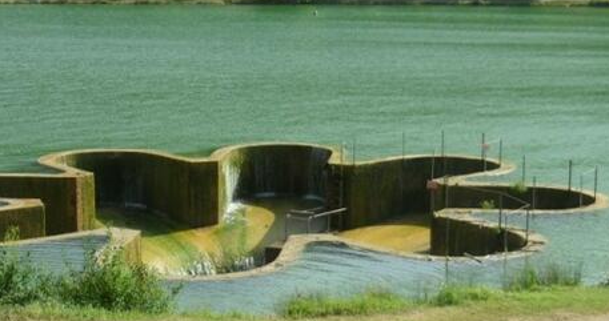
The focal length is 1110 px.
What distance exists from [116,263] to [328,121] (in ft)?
110

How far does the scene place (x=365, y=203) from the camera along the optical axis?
121ft

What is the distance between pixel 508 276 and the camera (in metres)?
24.2

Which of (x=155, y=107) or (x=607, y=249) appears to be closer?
(x=607, y=249)

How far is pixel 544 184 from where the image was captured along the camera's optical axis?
37.6 m

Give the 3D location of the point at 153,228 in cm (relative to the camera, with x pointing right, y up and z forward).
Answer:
(-477, -215, 3502)

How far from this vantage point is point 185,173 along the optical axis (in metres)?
35.8

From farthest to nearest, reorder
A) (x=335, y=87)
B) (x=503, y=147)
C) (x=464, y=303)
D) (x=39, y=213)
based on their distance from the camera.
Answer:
(x=335, y=87)
(x=503, y=147)
(x=39, y=213)
(x=464, y=303)

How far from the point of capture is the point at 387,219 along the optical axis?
37.3 m

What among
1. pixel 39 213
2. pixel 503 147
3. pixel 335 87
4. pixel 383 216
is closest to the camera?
pixel 39 213

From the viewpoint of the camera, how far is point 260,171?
40.0m

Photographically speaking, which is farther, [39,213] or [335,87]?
[335,87]

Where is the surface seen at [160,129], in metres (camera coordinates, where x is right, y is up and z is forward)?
(-6.37, 1.36, 48.98)

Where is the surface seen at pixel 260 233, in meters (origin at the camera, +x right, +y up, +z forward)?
(-1.39, -2.32, 35.16)

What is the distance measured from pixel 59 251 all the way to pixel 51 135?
69.3ft

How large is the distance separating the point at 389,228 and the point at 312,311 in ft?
58.0

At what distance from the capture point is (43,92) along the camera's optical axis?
59.4 m

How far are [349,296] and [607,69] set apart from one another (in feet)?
191

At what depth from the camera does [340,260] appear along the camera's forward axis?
26.6 meters

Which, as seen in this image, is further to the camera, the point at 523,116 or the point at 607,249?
the point at 523,116

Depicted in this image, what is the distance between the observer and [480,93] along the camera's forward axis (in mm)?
63013

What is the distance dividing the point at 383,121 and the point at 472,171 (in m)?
14.1

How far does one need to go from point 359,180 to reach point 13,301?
1953cm
